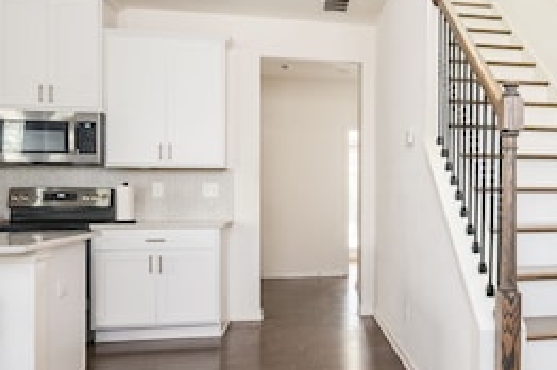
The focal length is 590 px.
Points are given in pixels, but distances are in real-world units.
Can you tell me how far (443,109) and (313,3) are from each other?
236 cm

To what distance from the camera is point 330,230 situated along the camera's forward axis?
27.5 ft

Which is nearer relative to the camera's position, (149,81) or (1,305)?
(1,305)

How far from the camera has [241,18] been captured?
562cm

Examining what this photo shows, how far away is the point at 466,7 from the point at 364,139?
1499mm

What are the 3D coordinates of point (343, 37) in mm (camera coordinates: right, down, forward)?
(637, -1392, 5599)

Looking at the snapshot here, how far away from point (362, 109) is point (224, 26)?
1427 millimetres

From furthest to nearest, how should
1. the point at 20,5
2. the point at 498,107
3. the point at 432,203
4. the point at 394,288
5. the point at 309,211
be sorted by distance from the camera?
the point at 309,211 → the point at 20,5 → the point at 394,288 → the point at 432,203 → the point at 498,107

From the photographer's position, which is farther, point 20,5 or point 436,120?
point 20,5

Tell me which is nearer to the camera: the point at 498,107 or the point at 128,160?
the point at 498,107

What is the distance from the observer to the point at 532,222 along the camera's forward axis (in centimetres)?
275

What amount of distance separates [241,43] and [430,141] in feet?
9.50

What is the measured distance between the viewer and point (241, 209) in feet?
18.2

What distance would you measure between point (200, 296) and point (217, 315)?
20cm

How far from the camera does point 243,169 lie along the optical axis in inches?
219

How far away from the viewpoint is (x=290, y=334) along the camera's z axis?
4.91 m

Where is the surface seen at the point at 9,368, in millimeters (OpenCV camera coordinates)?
(-1154, 833, 3091)

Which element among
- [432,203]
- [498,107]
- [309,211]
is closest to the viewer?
[498,107]

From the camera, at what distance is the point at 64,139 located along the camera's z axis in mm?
5197

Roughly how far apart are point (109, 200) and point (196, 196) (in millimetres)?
684

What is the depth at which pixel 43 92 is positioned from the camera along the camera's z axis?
5.13 meters

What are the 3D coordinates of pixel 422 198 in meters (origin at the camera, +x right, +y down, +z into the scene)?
(0.81, 0.08, 3.24)

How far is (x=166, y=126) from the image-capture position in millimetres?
5239
